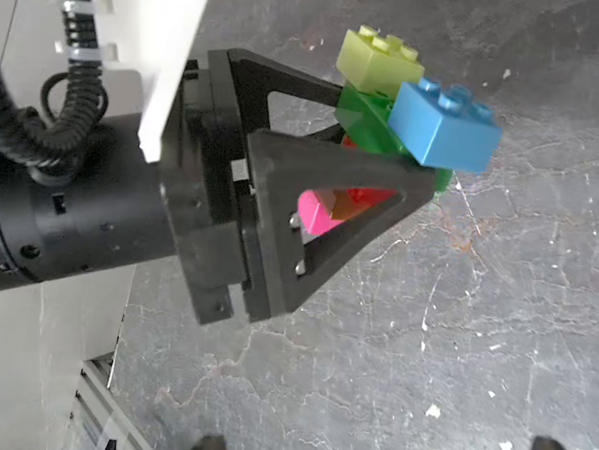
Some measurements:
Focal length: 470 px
| the spot at pixel [416, 155] distance from lens (cm) | 17.4 |
| the spot at pixel [422, 292] observed depth (cm) | 32.8 |
| the spot at pixel [592, 162] camera distance (cm) | 24.6 |
| the spot at pixel [587, 143] distance from lens (cm) | 25.0 |
| measured distance the spot at pixel [587, 143] to the spot at pixel [458, 405] (cm) | 17.3 |
| the spot at pixel [458, 405] distance from lens (cm) | 29.7 |
| the spot at pixel [416, 155] to the spot at pixel [417, 100] straight line (cm) | 2.0 |
| the spot at pixel [417, 100] camera depth (cm) | 17.5 |
